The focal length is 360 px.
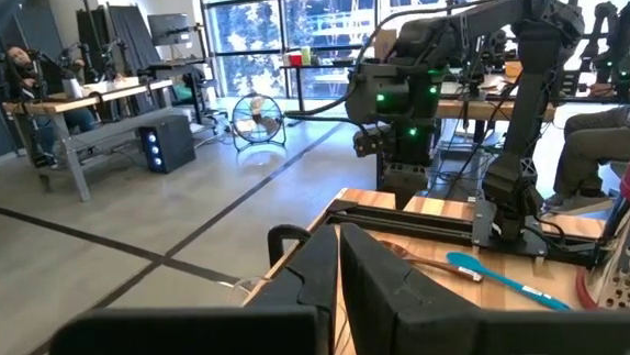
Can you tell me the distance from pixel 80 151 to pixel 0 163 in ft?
6.398

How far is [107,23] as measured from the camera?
325.9 cm

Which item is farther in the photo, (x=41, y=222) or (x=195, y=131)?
(x=195, y=131)

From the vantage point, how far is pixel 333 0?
4699 millimetres

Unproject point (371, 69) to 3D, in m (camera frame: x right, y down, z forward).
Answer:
(0.071, -0.136, 0.451)

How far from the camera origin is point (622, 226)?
0.488m

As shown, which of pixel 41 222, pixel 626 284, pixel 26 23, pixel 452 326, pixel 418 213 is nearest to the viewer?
pixel 452 326

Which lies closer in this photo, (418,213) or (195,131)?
(418,213)

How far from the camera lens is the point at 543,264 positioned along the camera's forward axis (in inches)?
25.34

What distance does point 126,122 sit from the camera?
10.926ft

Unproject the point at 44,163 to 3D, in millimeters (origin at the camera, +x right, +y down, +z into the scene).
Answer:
(-2527, -133, 3232)

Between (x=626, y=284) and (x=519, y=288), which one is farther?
(x=519, y=288)

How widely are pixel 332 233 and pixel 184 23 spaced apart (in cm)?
430.8

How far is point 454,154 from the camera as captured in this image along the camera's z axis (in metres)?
3.010

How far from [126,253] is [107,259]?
0.119 metres

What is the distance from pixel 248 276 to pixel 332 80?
11.809ft

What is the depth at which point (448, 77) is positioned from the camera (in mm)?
494

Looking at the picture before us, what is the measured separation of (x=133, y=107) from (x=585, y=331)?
13.239ft

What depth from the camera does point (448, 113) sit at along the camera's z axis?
1.852 m

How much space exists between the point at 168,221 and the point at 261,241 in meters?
0.819

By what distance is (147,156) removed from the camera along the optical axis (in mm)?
3483

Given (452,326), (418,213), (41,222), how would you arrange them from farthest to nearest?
(41,222) > (418,213) > (452,326)

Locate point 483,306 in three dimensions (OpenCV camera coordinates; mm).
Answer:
(267, 204, 565)
